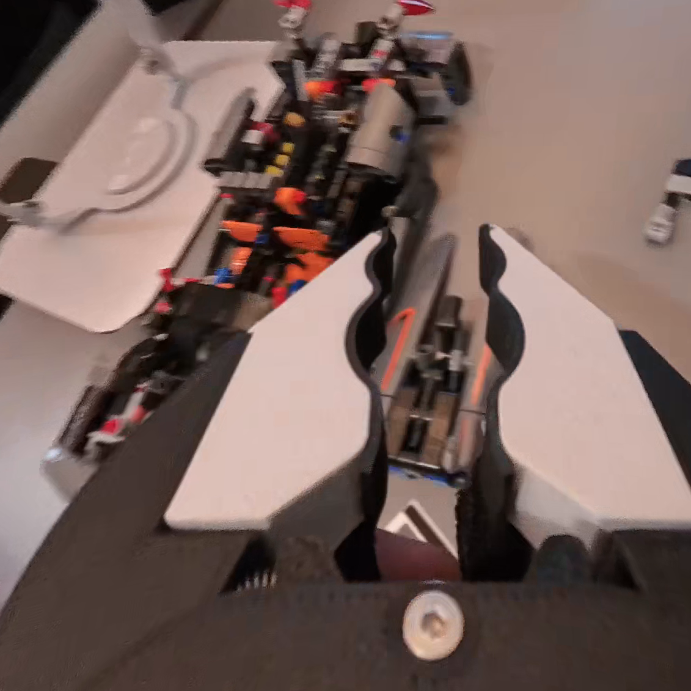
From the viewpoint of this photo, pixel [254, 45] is 353 millimeters away.
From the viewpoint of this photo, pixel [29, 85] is 930 millimeters away.
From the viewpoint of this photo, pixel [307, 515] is 71 millimeters away.
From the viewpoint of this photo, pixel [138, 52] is 432 millimeters away.
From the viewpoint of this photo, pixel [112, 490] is 76 millimeters away.
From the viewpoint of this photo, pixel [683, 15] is 201 millimeters away.
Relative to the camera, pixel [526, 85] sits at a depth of 233 millimeters.
